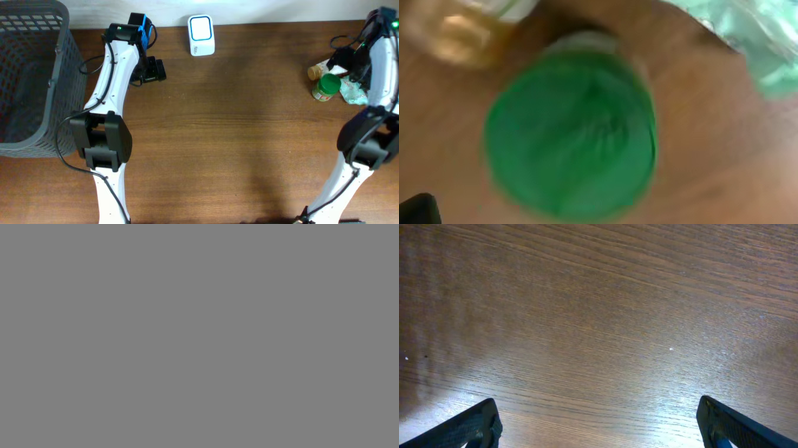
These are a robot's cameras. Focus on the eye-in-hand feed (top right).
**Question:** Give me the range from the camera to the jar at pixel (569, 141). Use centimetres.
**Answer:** Depth: 14.0 cm.

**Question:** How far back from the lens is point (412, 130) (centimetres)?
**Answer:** The camera is 24.2 cm from point (412, 130).

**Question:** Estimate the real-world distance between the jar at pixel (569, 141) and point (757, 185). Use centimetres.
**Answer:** Roughly 15.0 cm.

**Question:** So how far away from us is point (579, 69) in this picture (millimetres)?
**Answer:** Looks like 133 mm.

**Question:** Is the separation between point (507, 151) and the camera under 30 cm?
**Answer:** yes

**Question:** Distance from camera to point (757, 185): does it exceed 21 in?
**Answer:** no

